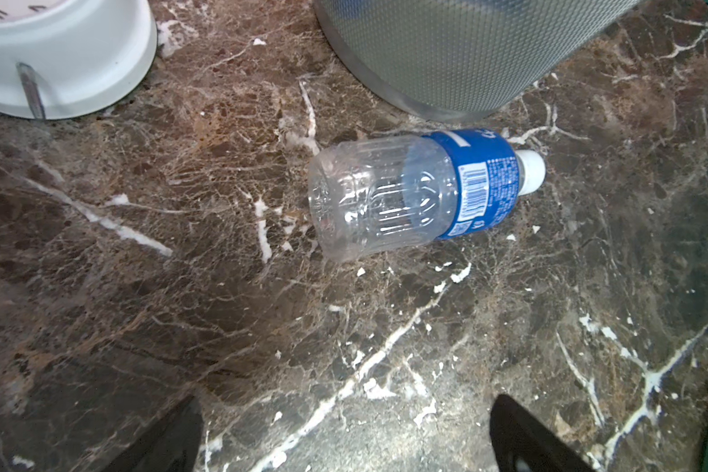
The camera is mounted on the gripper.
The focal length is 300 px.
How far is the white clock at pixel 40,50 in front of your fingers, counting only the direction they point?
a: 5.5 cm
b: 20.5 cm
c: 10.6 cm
c
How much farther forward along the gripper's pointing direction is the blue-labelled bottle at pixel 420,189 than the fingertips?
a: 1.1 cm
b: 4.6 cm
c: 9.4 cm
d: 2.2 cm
c
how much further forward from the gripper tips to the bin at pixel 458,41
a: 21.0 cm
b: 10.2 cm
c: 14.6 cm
c
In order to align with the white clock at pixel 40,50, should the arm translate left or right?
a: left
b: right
a
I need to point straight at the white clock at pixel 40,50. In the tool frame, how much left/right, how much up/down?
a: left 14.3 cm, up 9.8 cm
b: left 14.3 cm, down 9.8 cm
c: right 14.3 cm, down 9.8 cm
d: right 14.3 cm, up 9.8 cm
a
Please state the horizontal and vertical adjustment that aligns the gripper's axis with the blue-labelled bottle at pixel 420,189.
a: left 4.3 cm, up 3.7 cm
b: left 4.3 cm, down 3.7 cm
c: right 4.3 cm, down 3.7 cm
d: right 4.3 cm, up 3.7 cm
d
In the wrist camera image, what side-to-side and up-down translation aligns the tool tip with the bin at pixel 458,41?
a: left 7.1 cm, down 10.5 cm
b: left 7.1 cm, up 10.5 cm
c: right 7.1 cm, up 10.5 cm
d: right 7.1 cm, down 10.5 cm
c
